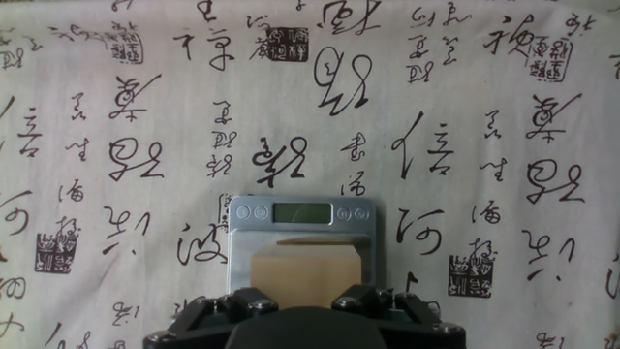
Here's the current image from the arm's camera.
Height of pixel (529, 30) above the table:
0.016 metres
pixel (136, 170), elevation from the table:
0.000 metres
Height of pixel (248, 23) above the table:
0.028 metres
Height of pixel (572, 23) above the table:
0.022 metres
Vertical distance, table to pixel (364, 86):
0.000 metres
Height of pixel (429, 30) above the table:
0.016 metres
